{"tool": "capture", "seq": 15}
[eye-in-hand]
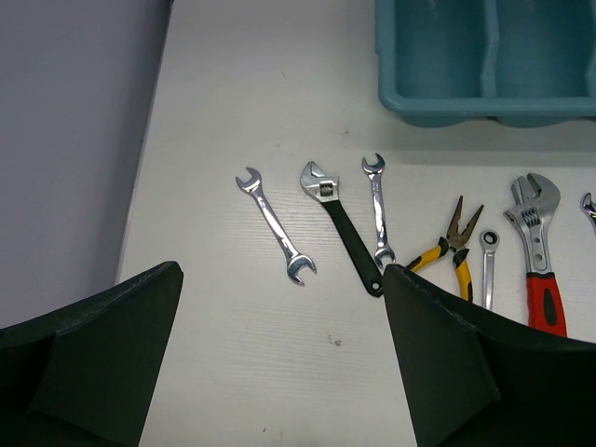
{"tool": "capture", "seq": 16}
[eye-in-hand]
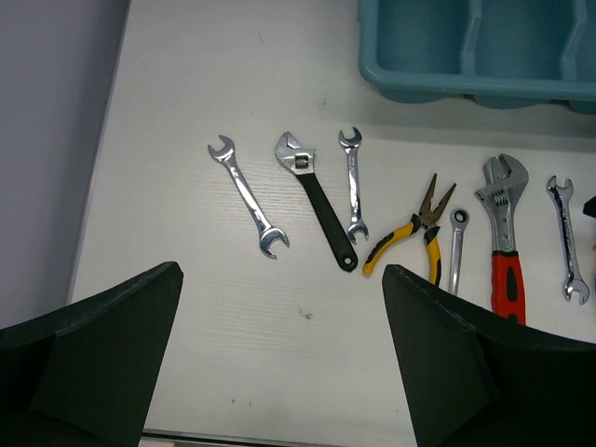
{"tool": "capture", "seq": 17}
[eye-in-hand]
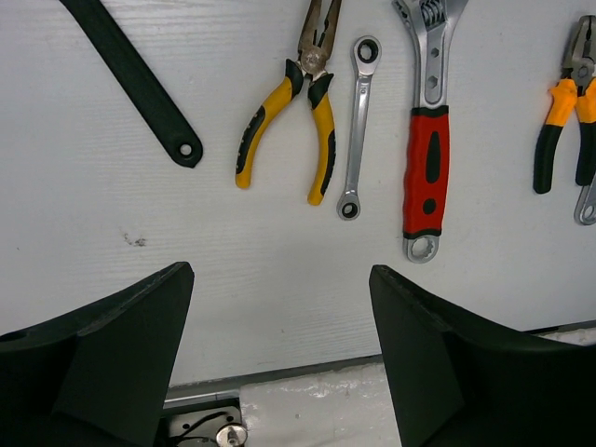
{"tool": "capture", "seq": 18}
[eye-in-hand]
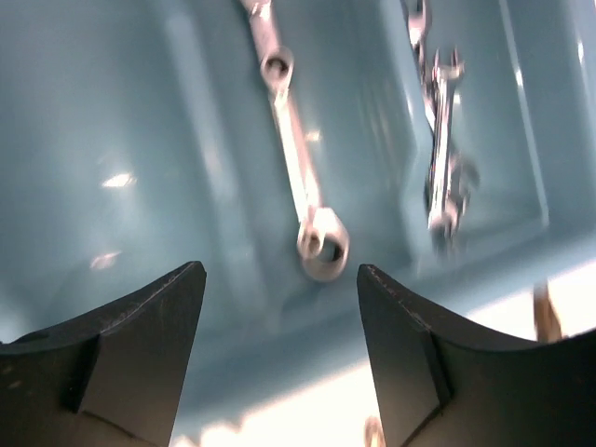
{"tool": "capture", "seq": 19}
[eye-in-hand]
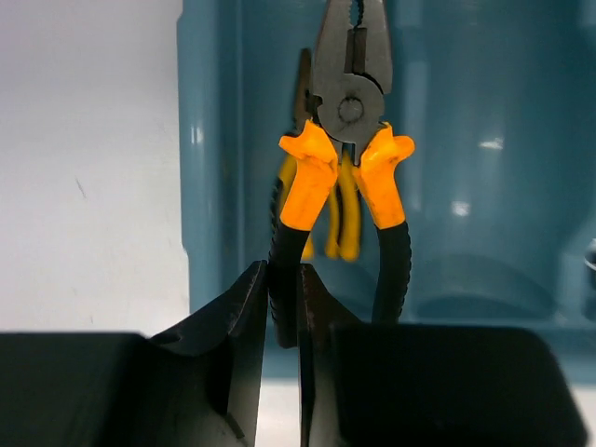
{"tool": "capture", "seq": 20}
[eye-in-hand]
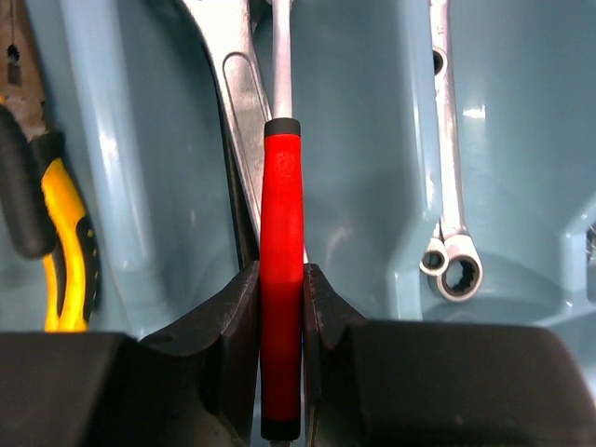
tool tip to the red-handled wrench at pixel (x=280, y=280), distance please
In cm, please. Close to 2.4 centimetres.
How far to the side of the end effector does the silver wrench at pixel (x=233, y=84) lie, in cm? It's 2.3 centimetres to the left.
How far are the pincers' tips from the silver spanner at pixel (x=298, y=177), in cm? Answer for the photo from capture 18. approx 12.0 centimetres
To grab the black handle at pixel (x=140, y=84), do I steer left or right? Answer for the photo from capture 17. The black handle at pixel (x=140, y=84)? left.
